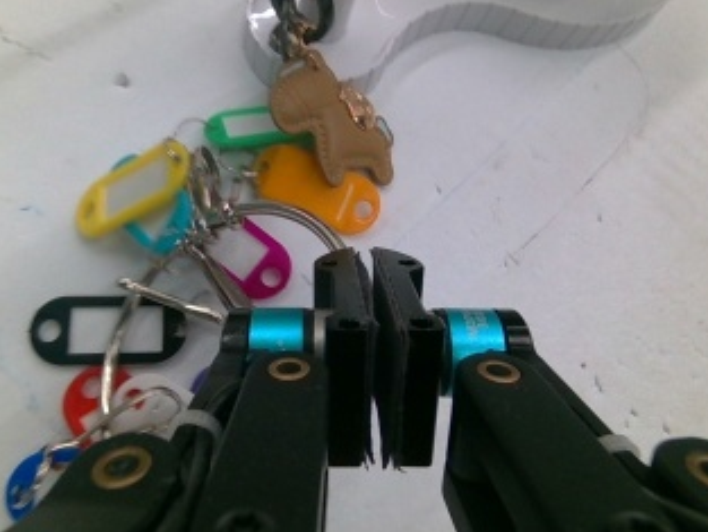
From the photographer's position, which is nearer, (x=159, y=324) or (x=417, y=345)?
(x=417, y=345)

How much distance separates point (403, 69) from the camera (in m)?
0.206

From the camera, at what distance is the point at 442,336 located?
0.081 meters

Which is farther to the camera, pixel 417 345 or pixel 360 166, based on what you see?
pixel 360 166

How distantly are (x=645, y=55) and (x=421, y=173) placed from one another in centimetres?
13.9

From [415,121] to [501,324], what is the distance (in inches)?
5.25

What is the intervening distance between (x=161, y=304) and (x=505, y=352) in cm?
11.3

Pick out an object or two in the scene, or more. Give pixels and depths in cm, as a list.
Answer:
- tan leather fob (329, 116): 16.8 cm

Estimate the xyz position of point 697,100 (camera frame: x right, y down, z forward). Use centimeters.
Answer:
(16.2, -7.8, 24.4)

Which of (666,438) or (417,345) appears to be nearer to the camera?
(417,345)

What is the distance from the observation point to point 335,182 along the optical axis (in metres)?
0.175

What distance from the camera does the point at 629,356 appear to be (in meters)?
0.195

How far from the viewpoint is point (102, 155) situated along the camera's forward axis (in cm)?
16.4

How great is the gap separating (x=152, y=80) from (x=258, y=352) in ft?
0.457

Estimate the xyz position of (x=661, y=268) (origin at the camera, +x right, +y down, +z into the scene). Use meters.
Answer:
(0.125, 0.001, 0.210)

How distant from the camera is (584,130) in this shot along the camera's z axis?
22.1cm

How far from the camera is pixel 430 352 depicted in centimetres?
8.1

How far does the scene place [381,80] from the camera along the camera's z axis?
0.662 ft
